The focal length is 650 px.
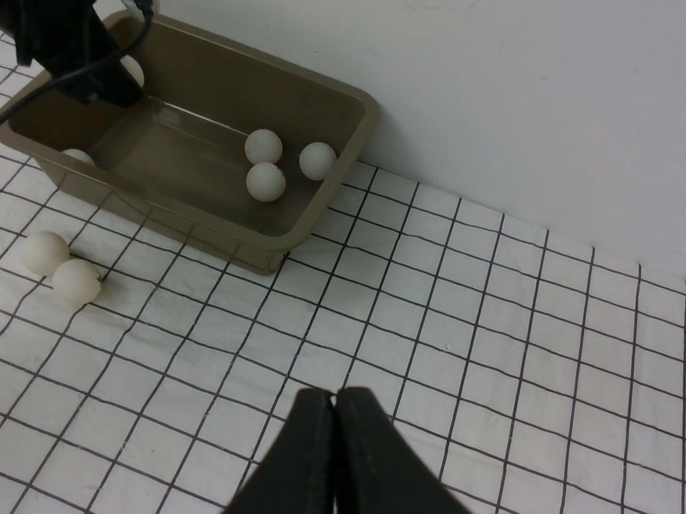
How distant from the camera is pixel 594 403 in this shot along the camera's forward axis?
582mm

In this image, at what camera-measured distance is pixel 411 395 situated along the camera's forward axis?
1.843ft

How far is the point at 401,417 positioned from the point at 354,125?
0.298 m

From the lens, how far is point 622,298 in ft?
2.166

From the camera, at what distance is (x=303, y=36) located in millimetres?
651

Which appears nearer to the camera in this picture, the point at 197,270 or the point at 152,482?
the point at 152,482

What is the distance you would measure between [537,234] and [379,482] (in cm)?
65.4

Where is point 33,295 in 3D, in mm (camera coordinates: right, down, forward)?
(-279, 35, 576)

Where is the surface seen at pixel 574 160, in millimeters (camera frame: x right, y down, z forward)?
(221, -92, 634)

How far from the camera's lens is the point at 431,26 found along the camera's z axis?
58.8 centimetres

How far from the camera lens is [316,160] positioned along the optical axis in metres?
0.675

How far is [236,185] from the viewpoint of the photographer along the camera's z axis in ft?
2.252

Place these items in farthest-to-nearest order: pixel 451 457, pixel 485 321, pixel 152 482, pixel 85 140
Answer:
pixel 85 140
pixel 485 321
pixel 451 457
pixel 152 482

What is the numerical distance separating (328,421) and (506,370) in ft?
1.704

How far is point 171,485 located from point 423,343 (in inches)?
9.86

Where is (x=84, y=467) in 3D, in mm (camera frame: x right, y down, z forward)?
(-197, 162, 486)

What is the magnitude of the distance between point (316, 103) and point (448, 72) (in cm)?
14.0

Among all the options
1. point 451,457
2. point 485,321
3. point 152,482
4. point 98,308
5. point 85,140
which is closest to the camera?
point 152,482

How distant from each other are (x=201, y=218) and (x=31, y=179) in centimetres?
24.3

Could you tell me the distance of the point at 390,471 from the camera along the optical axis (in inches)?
3.35

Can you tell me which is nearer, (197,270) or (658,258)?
(197,270)

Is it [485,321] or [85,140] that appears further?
[85,140]

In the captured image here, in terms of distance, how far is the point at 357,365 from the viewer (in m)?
0.574
